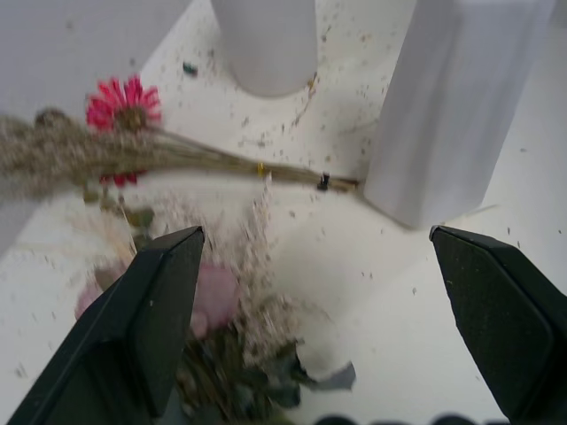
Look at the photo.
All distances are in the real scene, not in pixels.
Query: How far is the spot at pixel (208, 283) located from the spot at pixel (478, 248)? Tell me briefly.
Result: Around 0.149m, point to point.
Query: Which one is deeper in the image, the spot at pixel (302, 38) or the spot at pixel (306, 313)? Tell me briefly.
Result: It's the spot at pixel (302, 38).
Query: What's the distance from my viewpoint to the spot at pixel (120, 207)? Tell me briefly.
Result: Around 0.265m.
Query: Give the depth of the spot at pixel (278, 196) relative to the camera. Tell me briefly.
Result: Looks like 0.251m.
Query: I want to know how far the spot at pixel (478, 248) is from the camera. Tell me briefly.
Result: 0.081m, roughly.
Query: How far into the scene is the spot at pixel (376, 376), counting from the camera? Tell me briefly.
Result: Approximately 0.195m.
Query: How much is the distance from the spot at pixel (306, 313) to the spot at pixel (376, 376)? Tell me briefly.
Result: Best guess: 0.052m.
